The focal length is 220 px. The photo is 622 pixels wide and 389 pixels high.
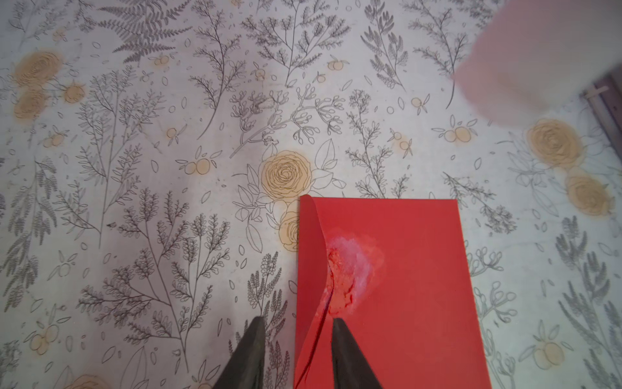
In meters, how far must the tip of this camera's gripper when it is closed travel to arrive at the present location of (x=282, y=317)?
0.04

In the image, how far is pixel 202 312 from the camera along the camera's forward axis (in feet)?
0.44

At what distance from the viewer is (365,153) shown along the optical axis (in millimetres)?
161

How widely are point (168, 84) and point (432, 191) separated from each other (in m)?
0.22

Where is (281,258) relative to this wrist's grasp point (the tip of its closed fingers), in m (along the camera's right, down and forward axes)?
(-0.014, -0.016, 0.046)

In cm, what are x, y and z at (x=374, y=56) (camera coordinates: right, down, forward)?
(6.1, -11.8, 18.8)

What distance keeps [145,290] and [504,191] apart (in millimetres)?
246

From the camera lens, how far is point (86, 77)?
0.19 meters

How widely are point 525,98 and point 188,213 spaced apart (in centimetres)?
26.7

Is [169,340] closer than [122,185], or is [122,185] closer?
[169,340]

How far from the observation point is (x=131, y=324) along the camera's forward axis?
0.436ft

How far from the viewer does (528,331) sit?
4.87 inches

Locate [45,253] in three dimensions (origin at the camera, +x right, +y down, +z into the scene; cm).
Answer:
(-17.6, 3.2, 14.7)

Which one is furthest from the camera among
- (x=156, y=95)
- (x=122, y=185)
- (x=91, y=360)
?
(x=156, y=95)

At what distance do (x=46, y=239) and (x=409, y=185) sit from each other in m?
0.26

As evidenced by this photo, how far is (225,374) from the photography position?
6.3 centimetres

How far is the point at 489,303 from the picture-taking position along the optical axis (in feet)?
0.42

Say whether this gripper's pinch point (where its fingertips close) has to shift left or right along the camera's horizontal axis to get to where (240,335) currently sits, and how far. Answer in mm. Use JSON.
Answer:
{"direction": "left", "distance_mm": 37}

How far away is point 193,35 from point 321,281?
227 millimetres

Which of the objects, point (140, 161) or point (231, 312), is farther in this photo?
point (140, 161)

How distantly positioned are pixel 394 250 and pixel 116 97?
246 millimetres

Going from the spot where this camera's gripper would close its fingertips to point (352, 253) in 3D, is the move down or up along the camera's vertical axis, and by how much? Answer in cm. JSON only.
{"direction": "up", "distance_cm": 2.0}

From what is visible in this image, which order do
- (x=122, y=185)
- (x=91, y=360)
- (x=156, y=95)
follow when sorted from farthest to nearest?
1. (x=156, y=95)
2. (x=122, y=185)
3. (x=91, y=360)

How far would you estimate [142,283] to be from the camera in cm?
14.0

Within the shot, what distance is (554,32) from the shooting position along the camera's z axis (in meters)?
0.19

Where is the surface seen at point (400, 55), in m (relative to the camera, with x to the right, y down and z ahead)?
(0.084, -0.118, 0.187)

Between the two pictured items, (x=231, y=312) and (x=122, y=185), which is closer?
(x=231, y=312)
